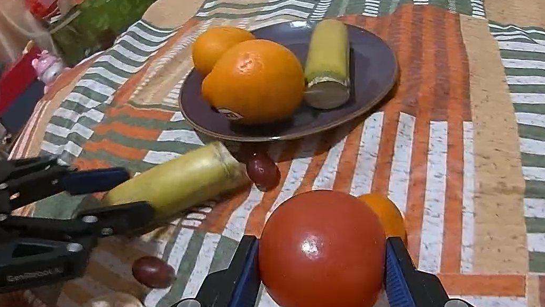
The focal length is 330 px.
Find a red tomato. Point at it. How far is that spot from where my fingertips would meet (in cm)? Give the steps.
Where the fingertips would meet: pixel (322, 256), depth ~ 12.9 cm
Red tomato: pixel (321, 249), depth ~ 9.9 cm
Ahead = object depth - fingertip depth = 9.9 - 12.9 = -3.0 cm
Right of the fingertips ~ 0.0 cm
Down from the fingertips ~ -1.1 cm
Straight-line distance = sqrt(ahead**2 + right**2 + down**2) = sqrt((-3.0)**2 + 0.0**2 + (-1.1)**2) = 3.2 cm
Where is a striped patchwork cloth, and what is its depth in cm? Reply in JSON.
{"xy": [503, 146], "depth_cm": 19.7}
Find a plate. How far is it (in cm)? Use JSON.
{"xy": [374, 64], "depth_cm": 27.2}
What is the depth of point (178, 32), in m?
0.411
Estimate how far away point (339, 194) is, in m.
0.117
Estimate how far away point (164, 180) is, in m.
0.201
